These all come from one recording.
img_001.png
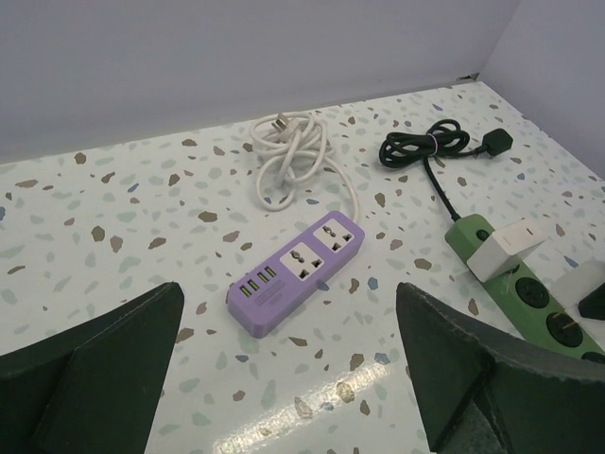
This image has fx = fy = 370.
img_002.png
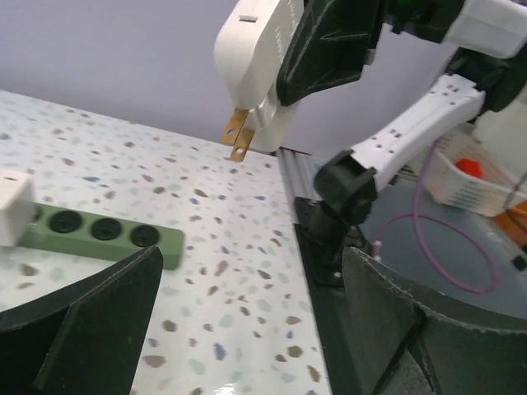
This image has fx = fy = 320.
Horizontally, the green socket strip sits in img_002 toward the left.
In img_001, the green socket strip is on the right.
